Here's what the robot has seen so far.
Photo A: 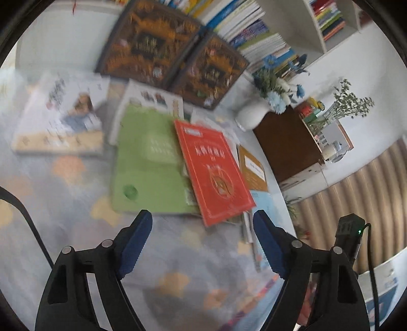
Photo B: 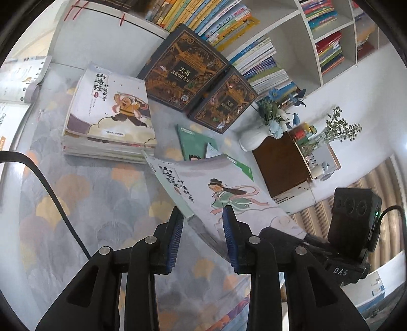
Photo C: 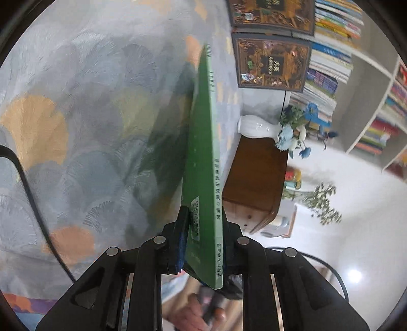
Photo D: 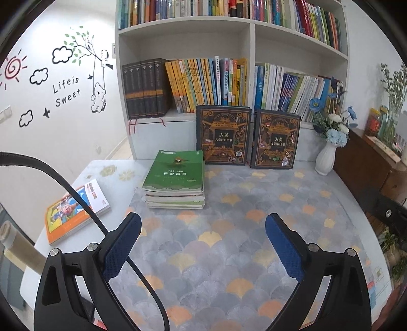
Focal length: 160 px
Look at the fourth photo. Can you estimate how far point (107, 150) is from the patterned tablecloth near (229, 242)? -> ~218.2 cm
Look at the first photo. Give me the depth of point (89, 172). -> ~18.7 cm
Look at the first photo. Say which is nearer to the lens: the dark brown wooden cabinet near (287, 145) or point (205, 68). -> point (205, 68)
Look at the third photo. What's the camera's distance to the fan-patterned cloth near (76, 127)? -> ~7.8 cm
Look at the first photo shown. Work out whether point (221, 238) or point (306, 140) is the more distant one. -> point (306, 140)
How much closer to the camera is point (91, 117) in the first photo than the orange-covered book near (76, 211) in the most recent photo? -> 17.1 cm
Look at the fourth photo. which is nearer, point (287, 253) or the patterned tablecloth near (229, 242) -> point (287, 253)
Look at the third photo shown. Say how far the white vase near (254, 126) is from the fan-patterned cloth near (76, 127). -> ~56.7 cm
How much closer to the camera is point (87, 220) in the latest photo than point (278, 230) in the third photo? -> 76.0 cm
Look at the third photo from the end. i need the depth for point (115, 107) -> ~22.9 cm
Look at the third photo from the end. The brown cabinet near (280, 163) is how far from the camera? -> ~72.9 cm
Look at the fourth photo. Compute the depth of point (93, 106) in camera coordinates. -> ~148.1 cm
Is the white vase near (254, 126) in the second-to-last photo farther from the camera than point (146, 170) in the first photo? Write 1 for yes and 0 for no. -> 1
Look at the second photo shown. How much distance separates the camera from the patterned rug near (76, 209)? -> ~15.9 cm
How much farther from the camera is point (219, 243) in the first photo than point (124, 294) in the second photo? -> 13.8 cm
